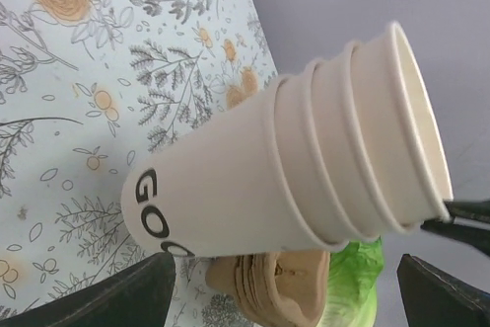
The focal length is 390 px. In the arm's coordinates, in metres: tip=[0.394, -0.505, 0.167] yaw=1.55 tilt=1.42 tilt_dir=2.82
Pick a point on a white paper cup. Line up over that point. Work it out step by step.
White paper cup: pixel (399, 128)
Going straight down, the gripper lands at: (59, 288)
Gap right in the image ≈ -0.014 m (measured in the arm's xy plane; from this camera angle, the point appears right of the landing spot)
Gap up in the image ≈ 0.038 m
Image right, in the arm's axes = (cos(yaw), sin(yaw)) = (cos(1.55), sin(1.55)) = (0.021, 1.000)
Image up, in the arm's axes = (-sin(yaw), cos(yaw)) = (-1.000, 0.021)
Move = gap right × image right + gap up × image up = -0.014 × (0.021, 1.000) + 0.038 × (-1.000, 0.021) = (-0.038, -0.013) m
Target = tip + move = (0.394, -0.505) + (-0.038, -0.013) = (0.356, -0.518) m
Length of the move = √((-0.038)² + (-0.013)²) = 0.040 m
Already lined up (within 0.02 m)? 0.040 ≥ 0.02, so no
